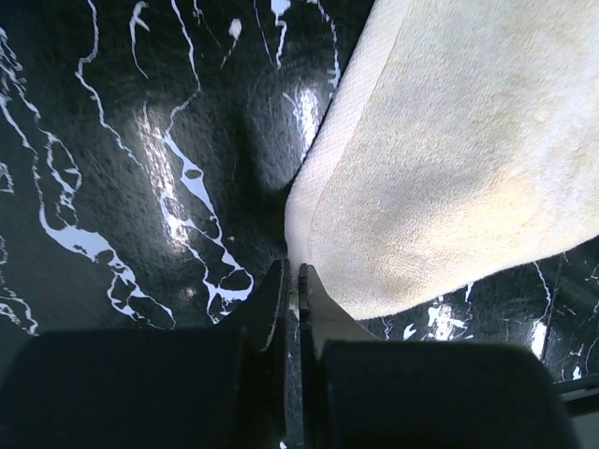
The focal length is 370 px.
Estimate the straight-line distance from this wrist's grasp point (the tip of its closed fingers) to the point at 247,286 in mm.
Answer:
58

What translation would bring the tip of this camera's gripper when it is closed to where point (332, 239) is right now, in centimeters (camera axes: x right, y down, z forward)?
(1.9, -1.3, 4.3)

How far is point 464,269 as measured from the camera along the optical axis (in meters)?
0.201

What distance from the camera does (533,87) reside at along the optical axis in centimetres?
17.1

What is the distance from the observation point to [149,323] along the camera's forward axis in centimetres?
19.7

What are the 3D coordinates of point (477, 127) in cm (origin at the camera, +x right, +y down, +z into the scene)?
(8.5, -4.8, 17.5)

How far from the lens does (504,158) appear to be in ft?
0.587

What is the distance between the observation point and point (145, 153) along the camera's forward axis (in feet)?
0.541

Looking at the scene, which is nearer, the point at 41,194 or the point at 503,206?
the point at 41,194

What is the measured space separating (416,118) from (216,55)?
0.311 feet

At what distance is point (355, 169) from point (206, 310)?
10.9cm

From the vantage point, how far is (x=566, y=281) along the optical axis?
9.26 inches

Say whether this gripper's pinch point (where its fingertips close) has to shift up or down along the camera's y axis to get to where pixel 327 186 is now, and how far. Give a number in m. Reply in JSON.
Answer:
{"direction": "up", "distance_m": 0.040}

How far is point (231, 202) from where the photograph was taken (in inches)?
7.08

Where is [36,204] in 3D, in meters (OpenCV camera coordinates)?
(-0.121, -0.011, 0.165)

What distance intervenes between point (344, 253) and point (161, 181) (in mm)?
99

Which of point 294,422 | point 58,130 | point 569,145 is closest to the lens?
point 58,130

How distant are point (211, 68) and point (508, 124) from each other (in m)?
0.142

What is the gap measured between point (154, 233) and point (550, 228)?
0.208m

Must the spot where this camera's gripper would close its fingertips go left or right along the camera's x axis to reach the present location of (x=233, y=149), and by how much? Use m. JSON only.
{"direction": "left", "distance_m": 0.030}

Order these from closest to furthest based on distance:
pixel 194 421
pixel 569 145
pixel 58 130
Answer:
pixel 194 421
pixel 58 130
pixel 569 145

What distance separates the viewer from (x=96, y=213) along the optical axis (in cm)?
17.1

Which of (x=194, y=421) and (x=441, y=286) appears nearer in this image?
(x=194, y=421)

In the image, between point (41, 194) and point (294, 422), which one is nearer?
point (41, 194)

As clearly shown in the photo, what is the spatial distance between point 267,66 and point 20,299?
6.55 inches

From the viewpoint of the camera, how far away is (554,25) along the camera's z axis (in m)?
0.165

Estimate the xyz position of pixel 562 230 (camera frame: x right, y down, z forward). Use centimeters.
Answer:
(14.4, 0.1, 19.8)
